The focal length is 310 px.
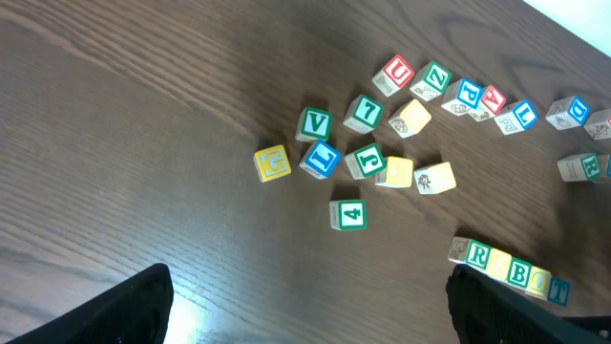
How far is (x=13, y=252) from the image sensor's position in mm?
281

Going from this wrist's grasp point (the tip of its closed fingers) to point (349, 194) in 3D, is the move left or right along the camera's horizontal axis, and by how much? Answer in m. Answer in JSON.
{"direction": "right", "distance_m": 0.049}

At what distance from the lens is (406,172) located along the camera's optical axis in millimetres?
342

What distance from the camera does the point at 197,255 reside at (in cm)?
31.5

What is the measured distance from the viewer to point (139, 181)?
1.015 feet

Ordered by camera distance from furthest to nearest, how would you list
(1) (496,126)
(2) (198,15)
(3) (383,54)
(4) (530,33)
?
1. (4) (530,33)
2. (1) (496,126)
3. (3) (383,54)
4. (2) (198,15)

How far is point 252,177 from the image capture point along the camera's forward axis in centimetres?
33.4

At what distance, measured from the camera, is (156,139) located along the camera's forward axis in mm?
316

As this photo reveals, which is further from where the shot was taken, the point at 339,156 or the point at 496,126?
the point at 496,126

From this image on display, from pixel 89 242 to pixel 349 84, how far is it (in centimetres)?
32.0

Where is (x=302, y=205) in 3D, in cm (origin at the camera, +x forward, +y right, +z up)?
(34.4, -0.6, -3.7)

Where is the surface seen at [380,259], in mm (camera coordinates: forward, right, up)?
(359, 84, -101)

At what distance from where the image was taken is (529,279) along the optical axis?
36.6cm

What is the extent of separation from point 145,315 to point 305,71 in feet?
1.045

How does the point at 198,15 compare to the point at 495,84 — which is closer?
the point at 198,15

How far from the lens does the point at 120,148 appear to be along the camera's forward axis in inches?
12.12

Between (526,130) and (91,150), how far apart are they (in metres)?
0.528

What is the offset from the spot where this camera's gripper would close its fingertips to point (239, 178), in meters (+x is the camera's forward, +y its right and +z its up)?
(0.236, -0.072, 0.027)

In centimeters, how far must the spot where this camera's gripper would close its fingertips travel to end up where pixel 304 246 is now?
25.0

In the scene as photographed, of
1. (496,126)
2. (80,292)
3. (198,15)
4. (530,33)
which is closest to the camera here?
(80,292)

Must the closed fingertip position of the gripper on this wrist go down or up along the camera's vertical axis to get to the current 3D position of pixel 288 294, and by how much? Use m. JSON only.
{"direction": "down", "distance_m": 0.098}

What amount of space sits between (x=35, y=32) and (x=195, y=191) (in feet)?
0.712

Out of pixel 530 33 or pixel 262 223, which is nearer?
pixel 262 223

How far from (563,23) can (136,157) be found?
0.604 meters

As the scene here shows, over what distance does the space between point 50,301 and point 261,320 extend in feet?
0.645

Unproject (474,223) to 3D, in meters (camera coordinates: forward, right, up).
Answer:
(0.391, 0.211, -0.064)

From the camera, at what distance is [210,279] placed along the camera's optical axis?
1.037 ft
